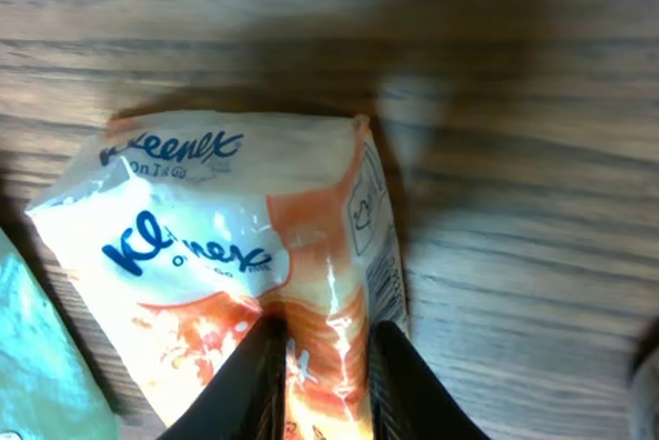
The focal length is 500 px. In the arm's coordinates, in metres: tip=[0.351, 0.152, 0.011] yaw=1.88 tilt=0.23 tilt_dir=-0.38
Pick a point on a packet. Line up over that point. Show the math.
Packet: at (212, 216)
Going straight down, the gripper lands at: (333, 344)
Offset right in the image: about -0.018 m
Offset up in the image: about 0.032 m
Image right, in the arm's axes = (cos(yaw), sin(yaw)) = (cos(1.88), sin(1.88)) = (-0.304, 0.953)
Image up, in the arm's axes = (-sin(yaw), cos(yaw)) = (-0.953, -0.304)
Move = offset right * image right + offset up * image up = -0.018 * (-0.304, 0.953) + 0.032 * (-0.953, -0.304) = (-0.025, -0.027) m
Target = tip + move = (0.351, 0.152) + (-0.025, -0.027) = (0.326, 0.125) m
Length of the move = sqrt((-0.025)^2 + (-0.027)^2) = 0.037 m
Lined up before the move (within 0.02 m)? 0.037 >= 0.02, so no
